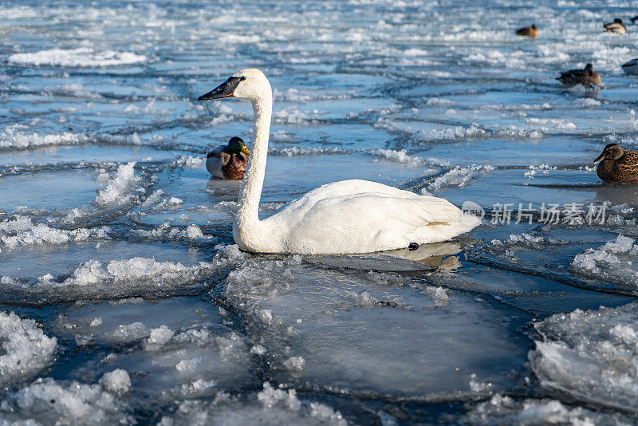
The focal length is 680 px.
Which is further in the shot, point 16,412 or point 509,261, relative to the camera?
point 509,261

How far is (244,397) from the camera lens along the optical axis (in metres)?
2.91

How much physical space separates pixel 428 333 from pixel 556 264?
1328 millimetres

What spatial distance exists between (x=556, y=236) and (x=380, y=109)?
204 inches

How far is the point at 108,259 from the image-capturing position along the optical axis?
4.53 m

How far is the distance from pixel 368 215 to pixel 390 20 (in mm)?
24102

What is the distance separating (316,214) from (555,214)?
6.80 feet

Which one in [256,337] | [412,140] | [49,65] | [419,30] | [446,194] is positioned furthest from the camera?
[419,30]

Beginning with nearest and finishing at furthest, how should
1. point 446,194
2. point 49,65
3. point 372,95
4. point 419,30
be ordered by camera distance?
point 446,194 < point 372,95 < point 49,65 < point 419,30

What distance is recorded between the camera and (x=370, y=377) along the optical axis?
3.05 m

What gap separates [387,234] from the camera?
4.48 meters

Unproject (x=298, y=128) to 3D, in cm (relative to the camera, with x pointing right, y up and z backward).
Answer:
(-26, 110, -876)

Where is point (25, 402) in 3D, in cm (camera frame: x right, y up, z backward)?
(-123, -80, -285)

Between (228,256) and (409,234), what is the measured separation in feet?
4.06

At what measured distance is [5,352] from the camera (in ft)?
10.8

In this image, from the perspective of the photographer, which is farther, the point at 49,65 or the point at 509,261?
the point at 49,65

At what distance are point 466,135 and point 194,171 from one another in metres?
3.27

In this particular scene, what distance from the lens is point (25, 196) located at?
19.5ft

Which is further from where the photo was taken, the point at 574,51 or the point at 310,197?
the point at 574,51

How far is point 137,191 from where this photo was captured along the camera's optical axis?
20.3 ft

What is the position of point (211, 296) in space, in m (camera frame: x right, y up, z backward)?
(-0.63, -0.49, -3.97)

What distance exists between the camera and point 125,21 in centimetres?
2664

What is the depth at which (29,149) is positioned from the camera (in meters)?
7.71
